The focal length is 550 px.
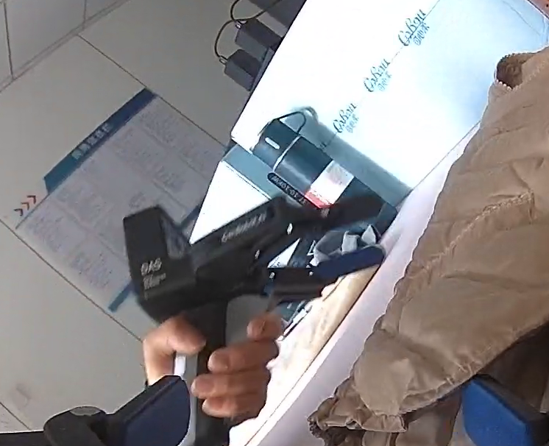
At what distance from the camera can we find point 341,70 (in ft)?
2.387

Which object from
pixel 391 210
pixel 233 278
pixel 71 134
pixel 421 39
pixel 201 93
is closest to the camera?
pixel 233 278

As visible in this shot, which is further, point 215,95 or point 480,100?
point 215,95

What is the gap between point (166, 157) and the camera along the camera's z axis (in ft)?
10.058

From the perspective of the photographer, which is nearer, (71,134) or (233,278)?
(233,278)

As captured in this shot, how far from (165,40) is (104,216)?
1327 millimetres

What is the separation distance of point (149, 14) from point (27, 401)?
2.538m

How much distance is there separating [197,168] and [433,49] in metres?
2.541

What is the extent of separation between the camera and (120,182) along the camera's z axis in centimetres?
290.7

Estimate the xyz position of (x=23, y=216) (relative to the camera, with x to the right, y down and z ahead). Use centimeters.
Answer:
(-130.7, -4.5, 265.0)

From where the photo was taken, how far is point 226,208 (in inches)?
42.77

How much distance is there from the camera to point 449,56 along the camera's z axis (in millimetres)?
641

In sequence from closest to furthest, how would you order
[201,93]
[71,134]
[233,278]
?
[233,278] → [71,134] → [201,93]

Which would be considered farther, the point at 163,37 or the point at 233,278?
the point at 163,37

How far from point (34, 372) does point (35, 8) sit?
6.246 feet

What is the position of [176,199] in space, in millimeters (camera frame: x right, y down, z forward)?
(-532, -132, 2974)

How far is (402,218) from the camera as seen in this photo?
718mm

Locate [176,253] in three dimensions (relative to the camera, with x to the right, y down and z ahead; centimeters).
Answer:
(-7.1, 2.2, 39.3)

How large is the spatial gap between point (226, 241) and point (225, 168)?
63.0 centimetres

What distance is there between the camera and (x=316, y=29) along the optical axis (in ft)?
2.326

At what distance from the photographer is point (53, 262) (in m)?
2.605

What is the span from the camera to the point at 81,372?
2414mm

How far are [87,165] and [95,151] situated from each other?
100 mm
